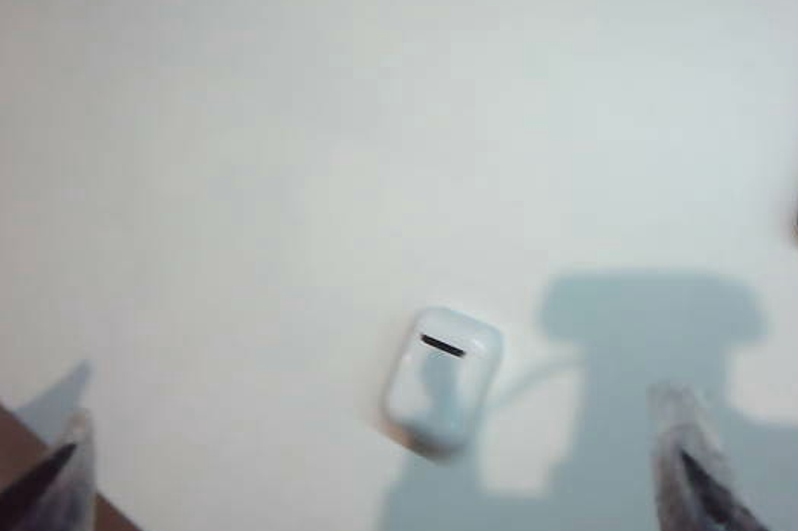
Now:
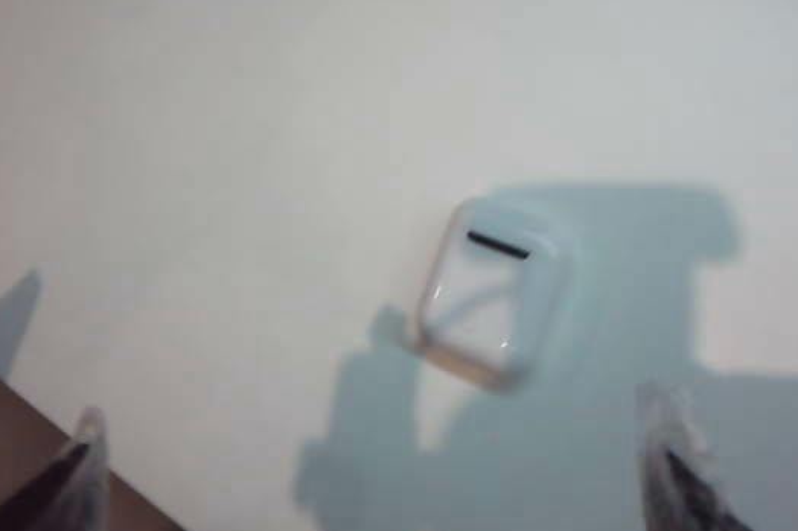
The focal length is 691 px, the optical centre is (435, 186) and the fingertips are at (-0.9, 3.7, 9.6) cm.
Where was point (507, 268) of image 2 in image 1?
[449, 363]
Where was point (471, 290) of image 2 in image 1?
[423, 380]
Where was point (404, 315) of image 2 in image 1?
[370, 400]
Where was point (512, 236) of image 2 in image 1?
[453, 339]
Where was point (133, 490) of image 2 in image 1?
out of view
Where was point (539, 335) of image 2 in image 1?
[473, 416]
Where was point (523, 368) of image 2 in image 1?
[460, 442]
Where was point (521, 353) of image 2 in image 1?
[459, 430]
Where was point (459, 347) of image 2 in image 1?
[413, 425]
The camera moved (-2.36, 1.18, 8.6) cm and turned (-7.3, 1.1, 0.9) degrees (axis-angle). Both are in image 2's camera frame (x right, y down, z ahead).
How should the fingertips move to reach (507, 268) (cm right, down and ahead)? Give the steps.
Same point in image 1: (449, 363)
Lens distortion: small
Without the rotation = (449, 363) rotated by (7.3, -1.1, -0.9) degrees = (438, 272)
Disparity in x = 438 - 507 = -69 px
Pixels from centre = 438 - 435 = 3 px
Depth = (focal length * move right - pixels from centre * move ahead) / disparity = (691 * (-2.36) - 3 * 8.6) / (-69) = (-1630.76 - 25.8) / (-69) = -1656.56 / (-69) = 24.0 cm
Right of the camera = (x - centre x) * depth / focal length = (507 - 435) * 24.0 / 691 = 2.5 cm
Down from the camera = (y - centre y) * depth / focal length = (268 - 186) * 24.0 / 691 = 2.8 cm
Offset = (right, down, depth) - fingertips = (2.5, 2.8, 24.0) - (-0.9, 3.7, 9.6) = (3.4, -0.9, 14.4) cm
Is that point where the fingertips would close? no
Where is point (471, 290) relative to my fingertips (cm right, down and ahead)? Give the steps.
Same point in image 1: (423, 380)
Lens distortion: small
Without the rotation = (423, 380) rotated by (7.3, -1.1, -0.9) degrees = (412, 288)
Disparity in x = 412 - 471 = -59 px
Pixels from centre = 412 - 435 = -23 px
Depth = (focal length * move right - pixels from centre * move ahead) / disparity = (691 * (-2.36) - (-23) * 8.6) / (-59) = (-1630.76 - (-197.8)) / (-59) = -1432.96 / (-59) = 24.3 cm
Right of the camera = (x - centre x) * depth / focal length = (471 - 435) * 24.3 / 691 = 1.3 cm
Down from the camera = (y - centre y) * depth / focal length = (290 - 186) * 24.3 / 691 = 3.7 cm
Offset = (right, down, depth) - fingertips = (1.3, 3.7, 24.3) - (-0.9, 3.7, 9.6) = (2.2, 0.0, 14.7) cm
Is that point where the fingertips would close? no
